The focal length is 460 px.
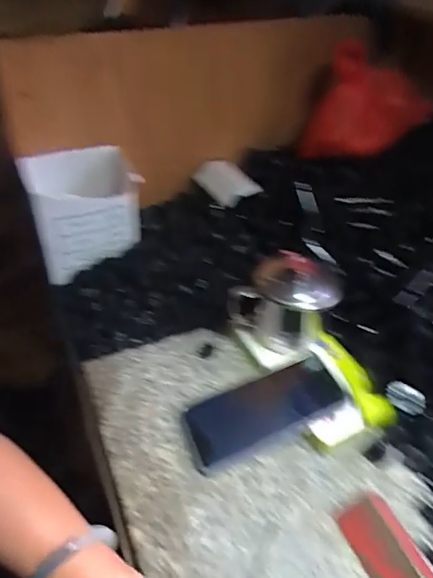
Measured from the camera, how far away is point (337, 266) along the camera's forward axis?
575 mm

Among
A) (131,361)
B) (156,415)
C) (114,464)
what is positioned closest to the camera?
(114,464)

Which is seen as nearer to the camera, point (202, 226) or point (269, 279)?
point (269, 279)

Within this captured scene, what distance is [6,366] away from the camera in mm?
1299

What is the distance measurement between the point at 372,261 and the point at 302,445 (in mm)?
257

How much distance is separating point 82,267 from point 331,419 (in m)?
0.364

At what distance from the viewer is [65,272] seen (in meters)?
0.605

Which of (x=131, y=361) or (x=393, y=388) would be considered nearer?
(x=393, y=388)

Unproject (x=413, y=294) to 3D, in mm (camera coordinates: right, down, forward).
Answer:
(217, 6, 509)

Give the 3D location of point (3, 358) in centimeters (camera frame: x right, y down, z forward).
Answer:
(-59.9, 19.6, 129.5)

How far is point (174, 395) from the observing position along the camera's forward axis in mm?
484

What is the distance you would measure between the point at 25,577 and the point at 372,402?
33.7 centimetres

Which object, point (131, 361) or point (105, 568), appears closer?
point (105, 568)

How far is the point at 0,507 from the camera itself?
352 mm

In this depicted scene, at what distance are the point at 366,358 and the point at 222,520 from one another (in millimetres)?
232

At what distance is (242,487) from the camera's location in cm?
41.6

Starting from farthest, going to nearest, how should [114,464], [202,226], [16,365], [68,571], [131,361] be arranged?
[16,365] → [202,226] → [131,361] → [114,464] → [68,571]

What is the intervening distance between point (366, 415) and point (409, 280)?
163 mm

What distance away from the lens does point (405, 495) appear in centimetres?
41.6

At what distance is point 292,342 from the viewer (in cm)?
50.2

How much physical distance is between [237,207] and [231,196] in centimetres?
3.0

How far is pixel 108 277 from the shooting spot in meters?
0.576

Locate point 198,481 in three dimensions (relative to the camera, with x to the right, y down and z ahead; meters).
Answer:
(-0.016, 0.173, 0.415)
